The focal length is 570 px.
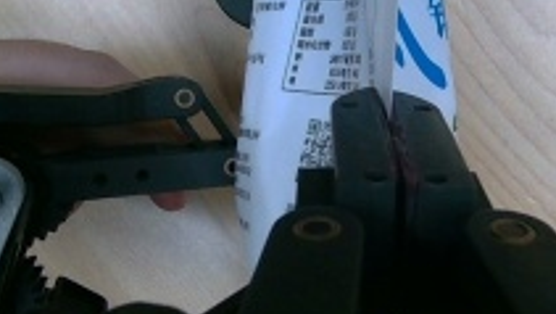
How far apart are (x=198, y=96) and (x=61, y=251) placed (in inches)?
6.70

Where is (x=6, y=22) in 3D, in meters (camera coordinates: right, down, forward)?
(-0.122, -0.061, 0.267)

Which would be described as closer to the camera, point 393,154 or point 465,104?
point 393,154

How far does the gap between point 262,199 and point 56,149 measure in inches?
2.10

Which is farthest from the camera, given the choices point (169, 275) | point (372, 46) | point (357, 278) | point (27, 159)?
point (169, 275)

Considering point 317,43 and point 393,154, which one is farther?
point 317,43

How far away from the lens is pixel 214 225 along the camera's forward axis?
273 millimetres

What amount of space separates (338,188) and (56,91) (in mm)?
91

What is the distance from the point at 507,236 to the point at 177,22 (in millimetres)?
215

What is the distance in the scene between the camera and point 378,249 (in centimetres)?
8.0

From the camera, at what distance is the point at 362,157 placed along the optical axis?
0.084 meters

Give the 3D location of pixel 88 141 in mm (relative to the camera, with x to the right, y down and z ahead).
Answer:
(-48, -4, 153)

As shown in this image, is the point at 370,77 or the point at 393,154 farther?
the point at 370,77

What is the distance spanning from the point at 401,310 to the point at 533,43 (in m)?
0.200

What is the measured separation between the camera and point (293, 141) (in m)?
0.139

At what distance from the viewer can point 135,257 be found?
280 millimetres

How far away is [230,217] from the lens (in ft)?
0.890

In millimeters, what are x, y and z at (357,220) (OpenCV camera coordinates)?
(10, 8, 73)

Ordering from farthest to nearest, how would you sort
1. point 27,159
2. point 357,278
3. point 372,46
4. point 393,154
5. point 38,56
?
point 38,56 → point 27,159 → point 372,46 → point 393,154 → point 357,278

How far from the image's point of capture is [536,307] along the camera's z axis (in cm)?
5.7

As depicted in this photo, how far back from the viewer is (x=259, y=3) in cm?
13.6

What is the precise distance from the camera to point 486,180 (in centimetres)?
25.6
